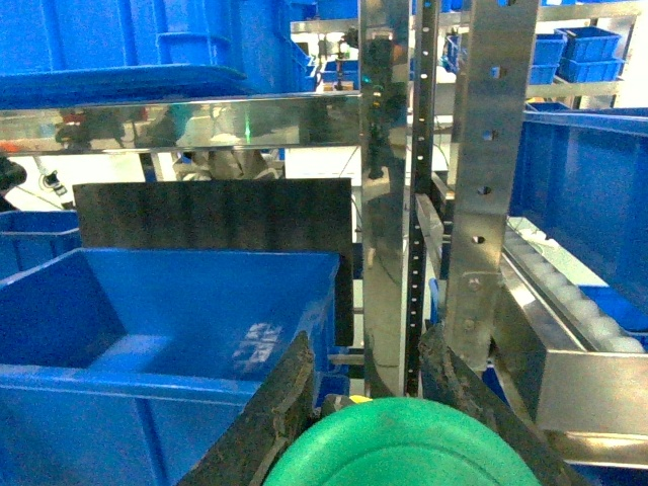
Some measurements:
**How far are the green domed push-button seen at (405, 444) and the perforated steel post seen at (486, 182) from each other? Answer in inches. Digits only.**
12.7

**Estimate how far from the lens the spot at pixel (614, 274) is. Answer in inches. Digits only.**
15.7

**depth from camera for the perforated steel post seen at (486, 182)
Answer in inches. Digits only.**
13.7

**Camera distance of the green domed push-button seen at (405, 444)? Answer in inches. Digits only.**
2.5

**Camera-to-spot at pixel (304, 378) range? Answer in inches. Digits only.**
3.1

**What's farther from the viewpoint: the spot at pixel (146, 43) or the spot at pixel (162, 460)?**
spot at pixel (162, 460)

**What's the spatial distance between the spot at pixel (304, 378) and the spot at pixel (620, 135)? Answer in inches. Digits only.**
17.1

